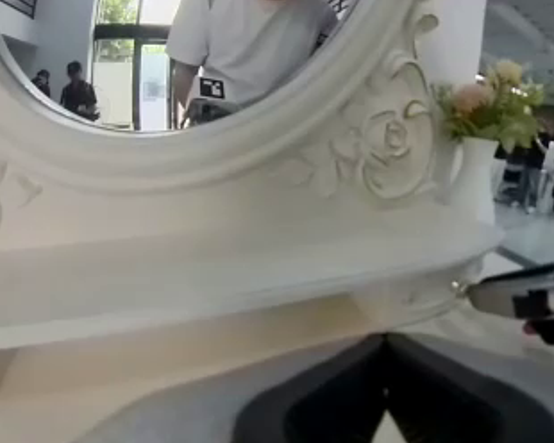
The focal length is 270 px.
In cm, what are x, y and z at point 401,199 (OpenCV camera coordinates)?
(16.3, -2.9, 33.2)

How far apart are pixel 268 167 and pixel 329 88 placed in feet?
0.331

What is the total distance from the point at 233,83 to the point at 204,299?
0.202m

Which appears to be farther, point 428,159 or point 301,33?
point 428,159

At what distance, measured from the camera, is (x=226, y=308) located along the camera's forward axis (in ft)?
0.679

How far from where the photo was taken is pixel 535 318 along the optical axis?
147 mm

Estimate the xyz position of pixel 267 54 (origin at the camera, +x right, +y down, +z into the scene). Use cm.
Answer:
(-1.9, -17.0, 25.9)

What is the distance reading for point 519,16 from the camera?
1939mm

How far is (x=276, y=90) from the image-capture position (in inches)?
10.05

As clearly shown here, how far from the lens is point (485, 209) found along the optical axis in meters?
0.343

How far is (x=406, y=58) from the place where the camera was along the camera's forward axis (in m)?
0.263

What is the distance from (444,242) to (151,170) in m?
0.310

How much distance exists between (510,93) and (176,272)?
0.459 meters

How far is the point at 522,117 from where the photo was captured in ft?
0.853

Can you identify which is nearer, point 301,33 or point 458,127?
point 301,33

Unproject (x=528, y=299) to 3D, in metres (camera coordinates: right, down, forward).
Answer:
(0.195, 0.070, 0.152)

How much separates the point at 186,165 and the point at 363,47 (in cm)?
21.2

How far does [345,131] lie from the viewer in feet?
0.922

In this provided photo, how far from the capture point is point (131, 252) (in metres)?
0.263

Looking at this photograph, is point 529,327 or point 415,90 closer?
point 529,327

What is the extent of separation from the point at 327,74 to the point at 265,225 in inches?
6.73
